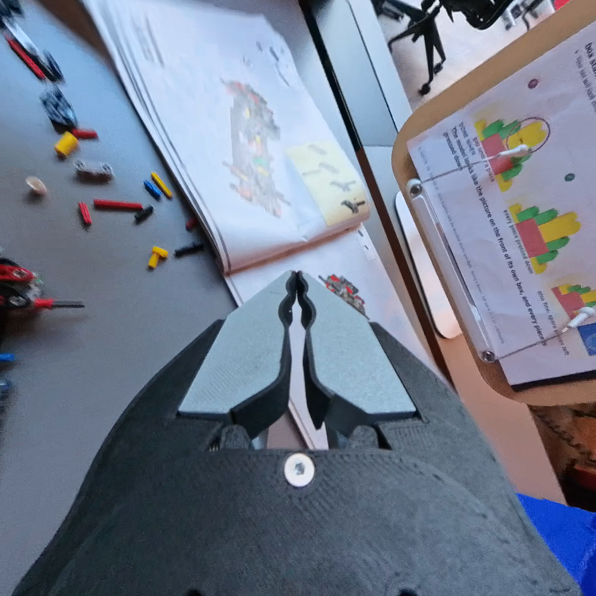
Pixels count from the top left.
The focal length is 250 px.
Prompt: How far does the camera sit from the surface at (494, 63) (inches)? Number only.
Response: 8.9

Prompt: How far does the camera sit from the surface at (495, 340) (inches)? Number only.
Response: 10.5

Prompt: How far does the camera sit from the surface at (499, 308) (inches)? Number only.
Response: 10.2

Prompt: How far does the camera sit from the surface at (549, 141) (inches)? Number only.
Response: 8.7

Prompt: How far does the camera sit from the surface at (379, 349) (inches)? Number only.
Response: 3.3

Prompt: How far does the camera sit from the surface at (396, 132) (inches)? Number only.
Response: 15.7

